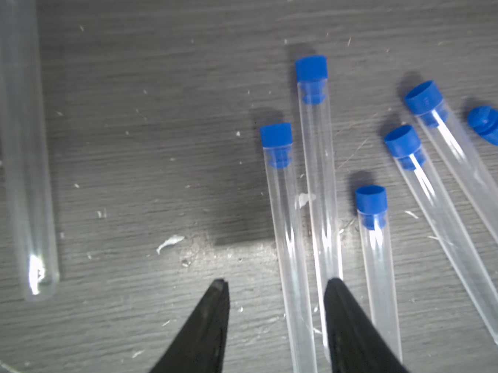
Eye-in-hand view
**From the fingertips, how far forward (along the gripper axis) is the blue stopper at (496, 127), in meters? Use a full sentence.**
Along where the gripper points, the separation between its tips and the blue stopper at (496, 127) is 0.060 m.

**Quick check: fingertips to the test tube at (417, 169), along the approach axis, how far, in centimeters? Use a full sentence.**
For the fingertips to be even with the test tube at (417, 169), the arm must advance 5.4 cm.

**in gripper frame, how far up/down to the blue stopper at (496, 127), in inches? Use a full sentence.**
The up/down move of the end effector in its own frame that lines it up with the blue stopper at (496, 127) is 1.6 in up.

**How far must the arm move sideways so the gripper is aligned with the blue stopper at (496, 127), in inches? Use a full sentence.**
Relative to the jaws, the side-to-side position of the blue stopper at (496, 127) is 4.7 in to the right.

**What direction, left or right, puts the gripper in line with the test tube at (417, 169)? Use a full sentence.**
For alignment with the test tube at (417, 169), the direction of travel is right.

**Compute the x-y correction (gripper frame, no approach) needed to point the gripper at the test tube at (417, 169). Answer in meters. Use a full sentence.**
The sideways and vertical offset from the gripper's axis to the test tube at (417, 169) is 0.079 m to the right and 0.021 m up.

